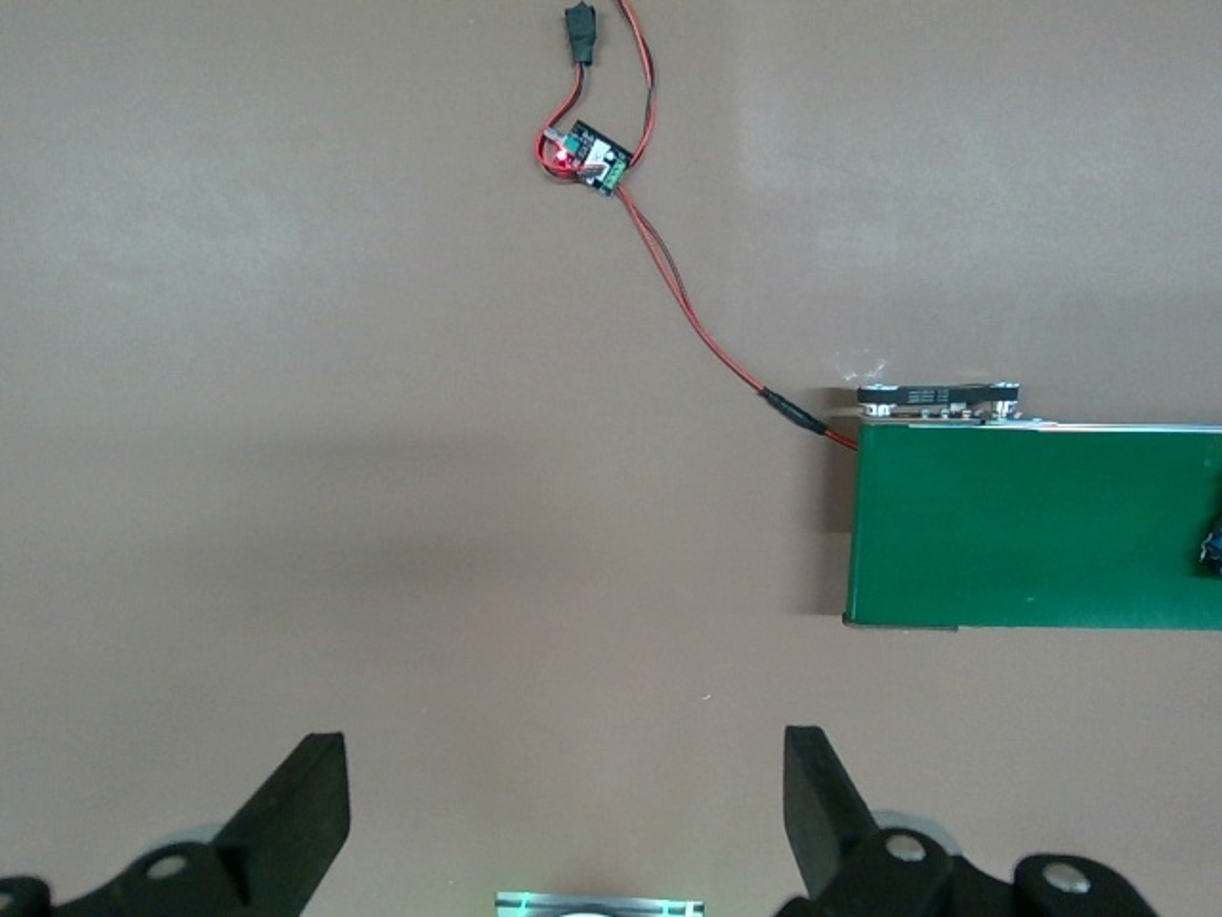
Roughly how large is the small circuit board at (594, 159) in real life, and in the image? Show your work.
Physical size ~ 4.9 cm
Edges: (564, 141), (621, 176)
Size in pixels = sqrt((621 - 564)**2 + (176 - 141)**2) = 67 px
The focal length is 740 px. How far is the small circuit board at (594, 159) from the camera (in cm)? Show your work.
Depth = focal length * physical size / size in pixels = 740 * 4.9 / 67 = 54.1 cm
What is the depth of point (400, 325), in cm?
58.4
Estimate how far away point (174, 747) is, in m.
0.675
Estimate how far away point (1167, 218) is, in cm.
53.9
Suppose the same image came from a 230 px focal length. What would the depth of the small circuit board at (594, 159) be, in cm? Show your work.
Depth = focal length * physical size / size in pixels = 230 * 4.9 / 67 = 16.8 cm
